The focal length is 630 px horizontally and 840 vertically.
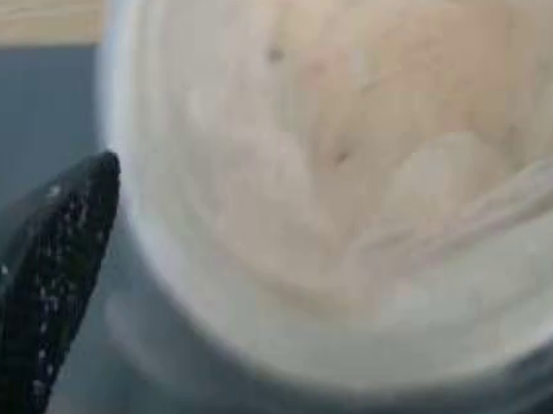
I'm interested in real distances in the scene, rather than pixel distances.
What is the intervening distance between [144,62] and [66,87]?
133mm

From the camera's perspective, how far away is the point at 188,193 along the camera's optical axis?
146mm

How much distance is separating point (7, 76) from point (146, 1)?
15.8 centimetres

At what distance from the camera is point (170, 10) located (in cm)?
16.2

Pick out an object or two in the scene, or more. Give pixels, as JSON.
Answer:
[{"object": "beige paper bowl", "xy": [422, 66]}]

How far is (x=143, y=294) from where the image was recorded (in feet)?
0.703

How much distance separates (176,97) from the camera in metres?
0.157

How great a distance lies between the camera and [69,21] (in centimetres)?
31.6

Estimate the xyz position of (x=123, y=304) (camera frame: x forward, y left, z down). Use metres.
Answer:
(0.214, 0.050, 0.024)

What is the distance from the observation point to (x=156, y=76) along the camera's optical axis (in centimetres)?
15.7

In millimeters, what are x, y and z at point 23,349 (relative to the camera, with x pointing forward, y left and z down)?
(94, 36, 15)

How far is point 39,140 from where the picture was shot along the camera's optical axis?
267 millimetres

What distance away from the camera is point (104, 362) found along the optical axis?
207mm
